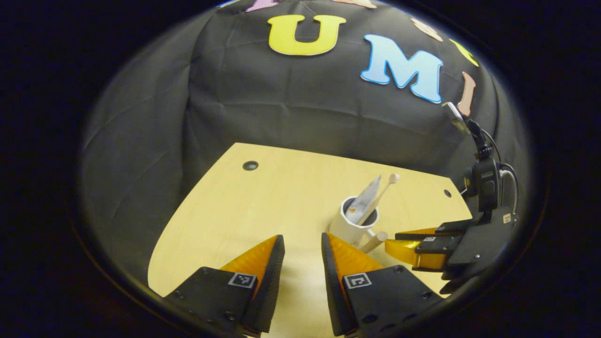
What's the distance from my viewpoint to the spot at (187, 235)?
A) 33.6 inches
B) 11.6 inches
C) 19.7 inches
B
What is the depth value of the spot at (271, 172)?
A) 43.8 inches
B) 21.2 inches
B
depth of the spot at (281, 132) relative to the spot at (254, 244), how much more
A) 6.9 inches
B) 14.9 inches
B
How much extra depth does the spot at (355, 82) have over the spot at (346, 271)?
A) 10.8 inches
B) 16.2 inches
B
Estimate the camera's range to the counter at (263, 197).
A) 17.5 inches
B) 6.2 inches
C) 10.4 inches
A
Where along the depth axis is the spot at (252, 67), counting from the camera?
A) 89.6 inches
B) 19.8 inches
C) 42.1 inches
B
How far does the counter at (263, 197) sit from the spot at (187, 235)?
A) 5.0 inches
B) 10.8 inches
B
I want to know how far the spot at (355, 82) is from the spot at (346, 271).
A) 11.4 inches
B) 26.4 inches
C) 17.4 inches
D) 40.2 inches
B
